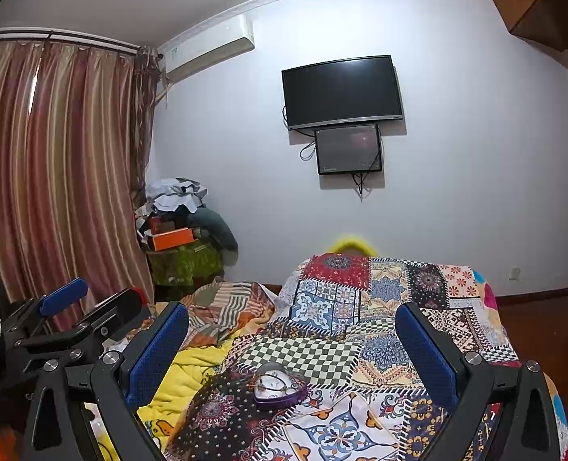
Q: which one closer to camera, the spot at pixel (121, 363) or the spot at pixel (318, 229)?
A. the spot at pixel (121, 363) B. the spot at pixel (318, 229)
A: A. the spot at pixel (121, 363)
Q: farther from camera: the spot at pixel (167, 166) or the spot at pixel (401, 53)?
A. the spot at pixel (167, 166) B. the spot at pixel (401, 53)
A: A. the spot at pixel (167, 166)
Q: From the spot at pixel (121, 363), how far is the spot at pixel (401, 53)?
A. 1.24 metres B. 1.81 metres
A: B. 1.81 metres
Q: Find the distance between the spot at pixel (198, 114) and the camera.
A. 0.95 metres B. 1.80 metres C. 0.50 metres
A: B. 1.80 metres
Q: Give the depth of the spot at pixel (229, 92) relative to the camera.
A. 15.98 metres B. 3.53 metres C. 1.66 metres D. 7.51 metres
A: C. 1.66 metres
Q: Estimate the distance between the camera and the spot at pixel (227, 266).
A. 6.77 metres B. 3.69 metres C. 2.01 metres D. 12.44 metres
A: C. 2.01 metres
